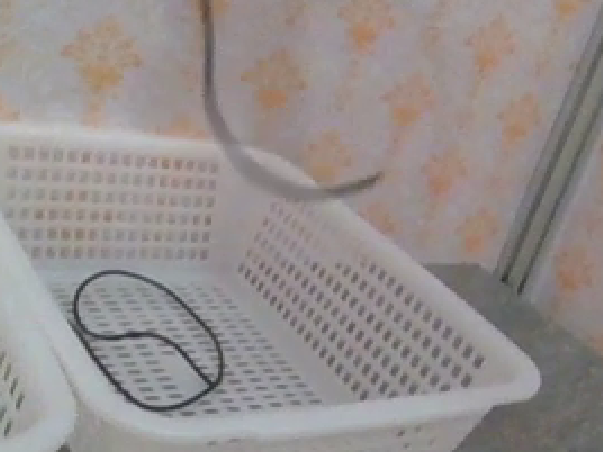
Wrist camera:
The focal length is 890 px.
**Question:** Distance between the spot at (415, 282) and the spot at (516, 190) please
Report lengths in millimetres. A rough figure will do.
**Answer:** 394 millimetres.

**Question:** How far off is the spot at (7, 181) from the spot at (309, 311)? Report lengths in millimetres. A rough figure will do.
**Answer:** 226 millimetres.

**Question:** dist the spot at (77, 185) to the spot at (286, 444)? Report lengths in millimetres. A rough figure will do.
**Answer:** 316 millimetres.

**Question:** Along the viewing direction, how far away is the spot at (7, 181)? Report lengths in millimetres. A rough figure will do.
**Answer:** 613 millimetres.

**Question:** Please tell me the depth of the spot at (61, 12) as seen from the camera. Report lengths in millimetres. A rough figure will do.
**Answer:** 611 millimetres.

